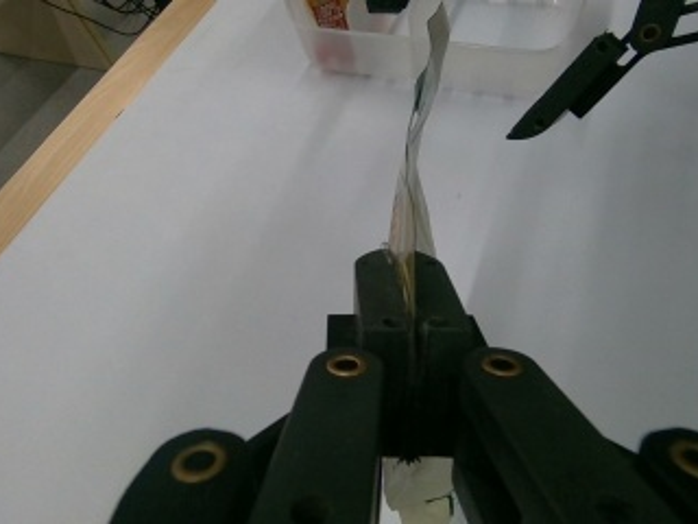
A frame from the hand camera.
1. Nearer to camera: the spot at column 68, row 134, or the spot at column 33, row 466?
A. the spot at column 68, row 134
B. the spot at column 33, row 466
B. the spot at column 33, row 466
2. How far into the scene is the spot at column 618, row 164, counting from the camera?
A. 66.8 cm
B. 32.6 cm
B. 32.6 cm
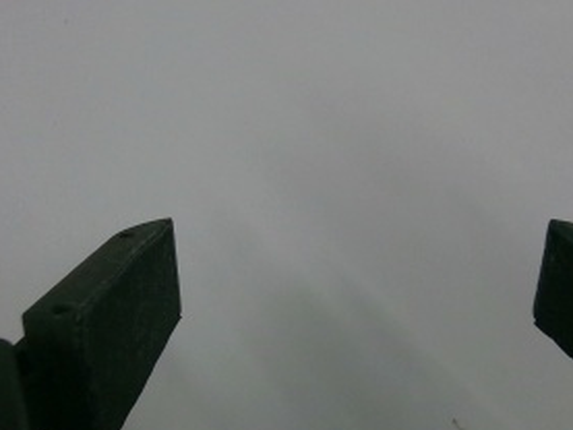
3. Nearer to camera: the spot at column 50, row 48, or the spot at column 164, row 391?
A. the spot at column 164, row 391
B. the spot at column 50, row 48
A. the spot at column 164, row 391
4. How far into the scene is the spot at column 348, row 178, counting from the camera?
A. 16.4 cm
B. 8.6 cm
A. 16.4 cm
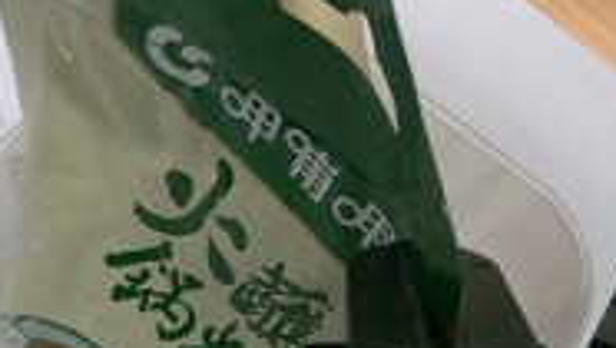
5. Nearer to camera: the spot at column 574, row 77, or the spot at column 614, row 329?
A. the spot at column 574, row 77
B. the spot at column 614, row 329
A. the spot at column 574, row 77
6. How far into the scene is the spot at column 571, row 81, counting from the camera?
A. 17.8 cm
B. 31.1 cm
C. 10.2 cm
B. 31.1 cm
